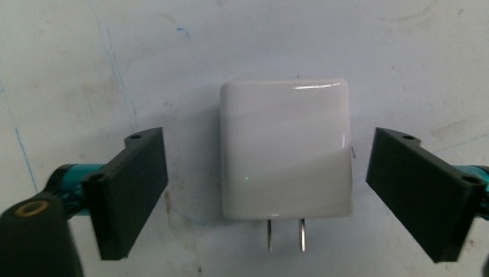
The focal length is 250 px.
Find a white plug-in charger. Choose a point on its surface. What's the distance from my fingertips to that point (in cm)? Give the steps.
Where the fingertips would meet: at (265, 155), depth ≈ 11.4 cm
White plug-in charger: at (286, 117), depth ≈ 9.1 cm
Ahead = object depth - fingertip depth = 9.1 - 11.4 = -2.3 cm
Right of the fingertips ≈ 0.6 cm
Down from the fingertips ≈ -1.5 cm
Total distance = √(ahead² + right² + down²) = √((-2.3)² + 0.6² + (-1.5)²) = 2.8 cm
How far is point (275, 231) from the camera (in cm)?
11.1
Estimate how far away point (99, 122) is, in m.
0.116
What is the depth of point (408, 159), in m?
0.073
